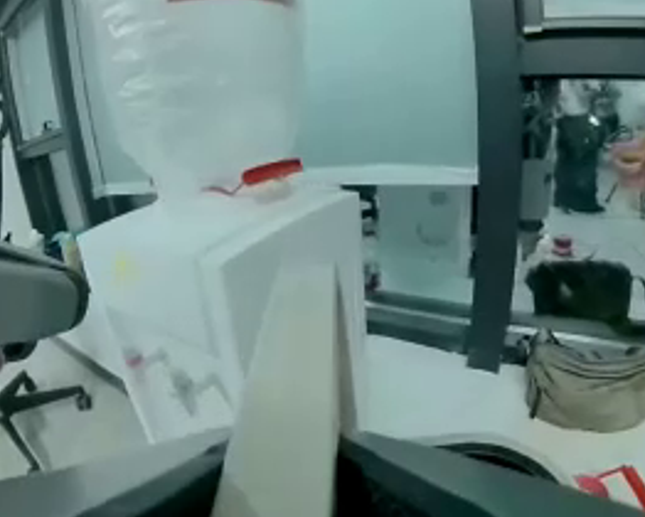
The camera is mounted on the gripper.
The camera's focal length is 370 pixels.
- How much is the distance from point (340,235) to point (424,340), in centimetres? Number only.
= 55.1
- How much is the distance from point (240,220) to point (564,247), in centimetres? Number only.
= 83.7
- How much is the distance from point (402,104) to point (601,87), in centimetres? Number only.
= 43.0
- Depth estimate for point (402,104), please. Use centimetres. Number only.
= 78.3
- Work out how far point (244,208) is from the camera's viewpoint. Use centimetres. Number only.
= 40.8
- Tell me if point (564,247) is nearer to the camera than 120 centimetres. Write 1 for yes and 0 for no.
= 1
